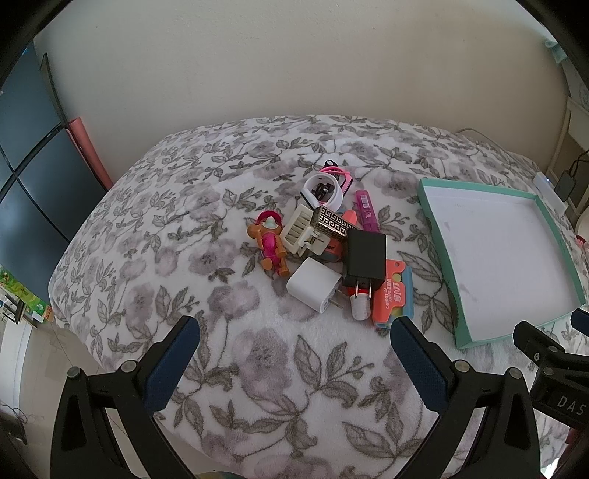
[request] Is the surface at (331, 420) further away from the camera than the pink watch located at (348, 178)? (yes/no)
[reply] No
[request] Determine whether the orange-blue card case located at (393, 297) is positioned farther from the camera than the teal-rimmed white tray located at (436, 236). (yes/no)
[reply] No
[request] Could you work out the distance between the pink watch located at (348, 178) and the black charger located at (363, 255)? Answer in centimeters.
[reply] 13.3 centimeters
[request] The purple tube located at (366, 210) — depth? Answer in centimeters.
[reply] 28.1 centimeters
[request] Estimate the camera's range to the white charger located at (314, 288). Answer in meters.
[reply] 0.215 meters
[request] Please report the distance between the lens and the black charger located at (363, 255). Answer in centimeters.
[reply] 20.1 centimeters
